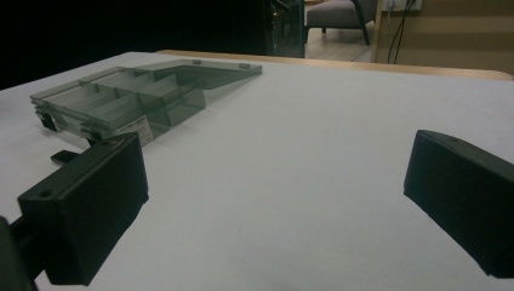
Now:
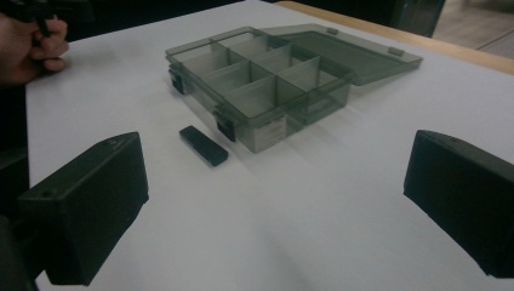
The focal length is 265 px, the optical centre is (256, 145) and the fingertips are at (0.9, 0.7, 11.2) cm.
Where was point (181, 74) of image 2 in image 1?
[48, 111]
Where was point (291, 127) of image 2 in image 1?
[157, 130]
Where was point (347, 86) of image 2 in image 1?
[199, 91]
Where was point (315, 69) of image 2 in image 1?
[175, 85]
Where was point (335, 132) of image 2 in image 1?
[198, 126]
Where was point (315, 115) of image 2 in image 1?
[178, 117]
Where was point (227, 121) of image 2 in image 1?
[94, 134]
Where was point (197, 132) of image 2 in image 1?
[69, 153]
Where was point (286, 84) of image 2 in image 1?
[145, 96]
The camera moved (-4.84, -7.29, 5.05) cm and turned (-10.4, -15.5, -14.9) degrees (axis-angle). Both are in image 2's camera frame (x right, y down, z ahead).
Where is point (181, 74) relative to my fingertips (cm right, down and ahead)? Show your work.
Match in image 1: (48, 111)
Lens distortion: small
With the camera's turn undone = (48, 111) rotated by (10.4, 15.5, 14.9) degrees = (157, 30)
Parallax in y = 30 - 74 = -44 px
Pixels from centre = 30 - 145 = -115 px
Depth = (focal length · move down - pixels from centre · move ahead) / parallax = (265 · (-7.29) - (-115) · 5.05) / (-44) = (-1931.85 - (-580.75)) / (-44) = -1351.1 / (-44) = 30.7 cm
Right of the camera = (x - centre x) · depth / focal length = (181 - 256) · 30.7 / 265 = -8.7 cm
Down from the camera = (y - centre y) · depth / focal length = (74 - 145) · 30.7 / 265 = -8.2 cm
Offset = (right, down, depth) - fingertips = (-8.7, -8.2, 30.7) - (0.9, 0.7, 11.2) = (-9.6, -8.9, 19.5) cm
Would closing now pinch that exact spot? no
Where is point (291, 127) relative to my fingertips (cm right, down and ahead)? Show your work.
Match in image 1: (157, 130)
Lens distortion: small
With the camera's turn undone = (157, 130) rotated by (10.4, 15.5, 14.9) degrees = (243, 68)
Parallax in y = 68 - 127 = -59 px
Pixels from centre = 68 - 145 = -77 px
Depth = (focal length · move down - pixels from centre · move ahead) / parallax = (265 · (-7.29) - (-77) · 5.05) / (-59) = (-1931.85 - (-388.85)) / (-59) = -1543 / (-59) = 26.2 cm
Right of the camera = (x - centre x) · depth / focal length = (291 - 256) · 26.2 / 265 = 3.5 cm
Down from the camera = (y - centre y) · depth / focal length = (127 - 145) · 26.2 / 265 = -1.8 cm
Offset = (right, down, depth) - fingertips = (3.5, -1.8, 26.2) - (0.9, 0.7, 11.2) = (2.6, -2.5, 15.0) cm
Would closing now pinch that exact spot? no
